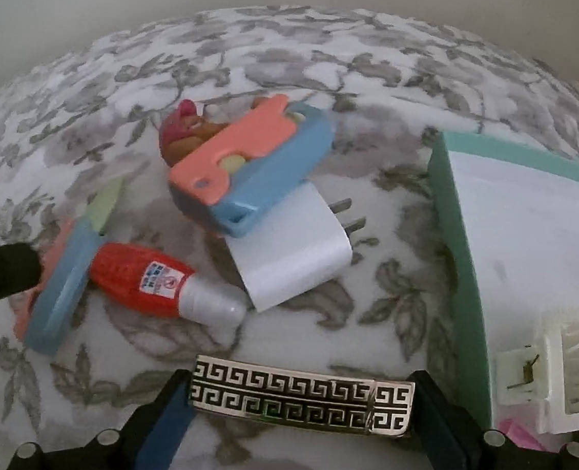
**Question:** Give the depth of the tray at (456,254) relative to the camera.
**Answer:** About 0.115 m.

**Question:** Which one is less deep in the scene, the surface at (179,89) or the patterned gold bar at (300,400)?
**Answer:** The patterned gold bar at (300,400).

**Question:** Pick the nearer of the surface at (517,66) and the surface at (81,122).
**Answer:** The surface at (81,122).

